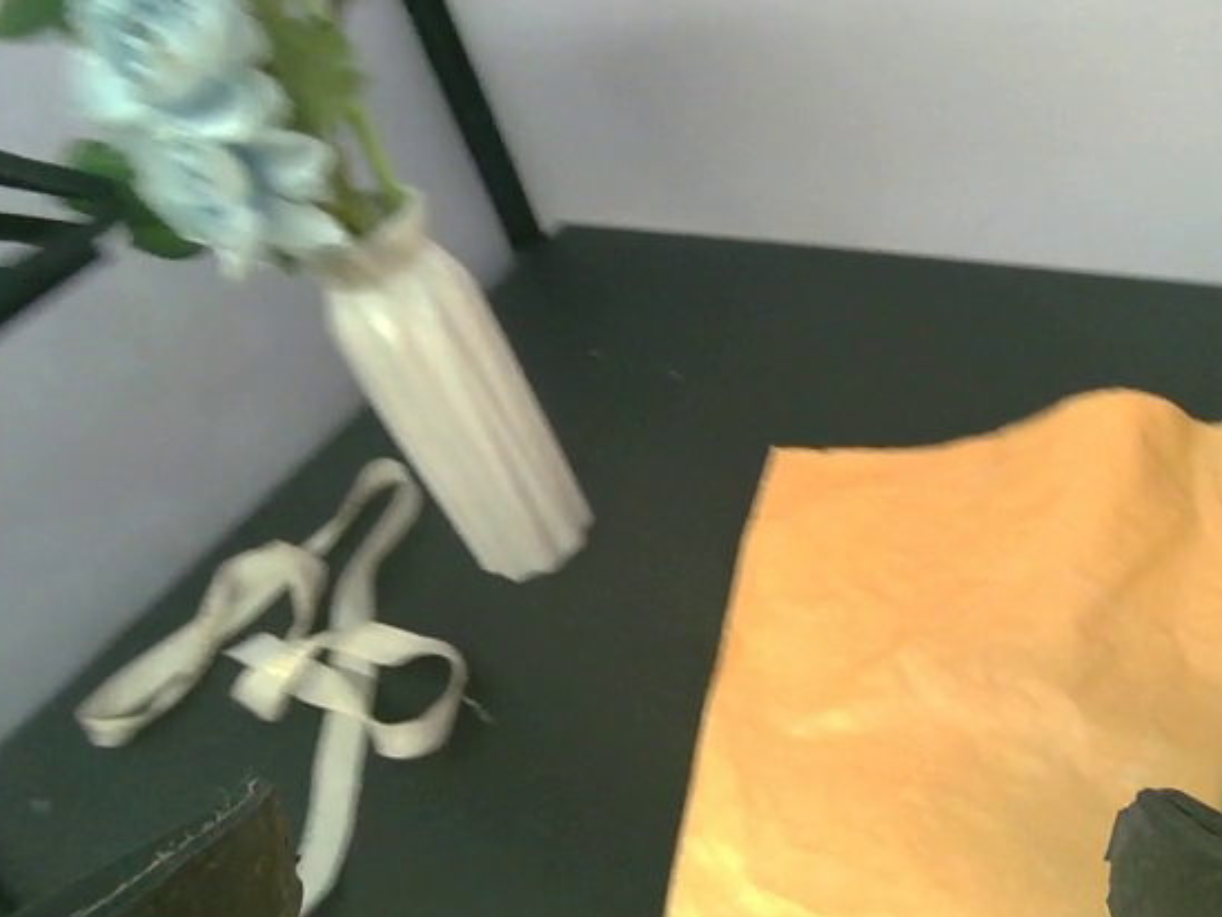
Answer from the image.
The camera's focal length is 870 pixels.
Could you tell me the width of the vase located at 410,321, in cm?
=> 8.1 centimeters
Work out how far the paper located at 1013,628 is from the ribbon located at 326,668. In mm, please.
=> 405 millimeters
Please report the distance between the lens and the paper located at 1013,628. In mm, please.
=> 426 millimeters
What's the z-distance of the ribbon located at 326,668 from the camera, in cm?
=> 54.5 centimeters
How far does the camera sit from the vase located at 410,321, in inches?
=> 17.1 inches
